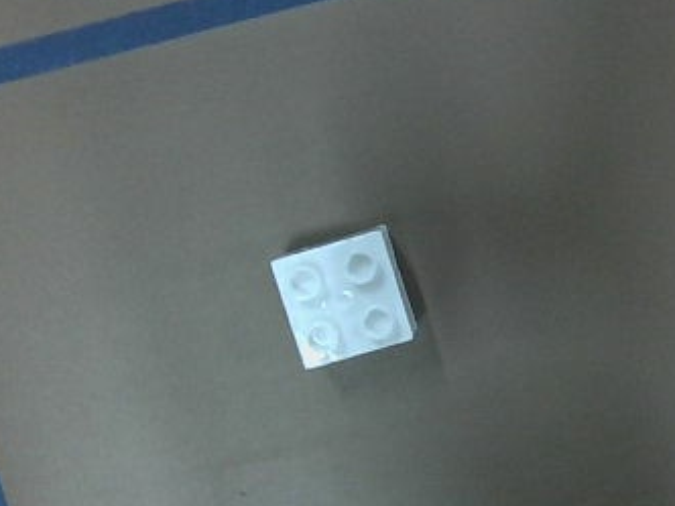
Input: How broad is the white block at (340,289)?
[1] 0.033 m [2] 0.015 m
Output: [1] 0.033 m
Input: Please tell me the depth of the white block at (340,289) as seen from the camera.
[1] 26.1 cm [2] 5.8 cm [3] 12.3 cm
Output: [1] 26.1 cm
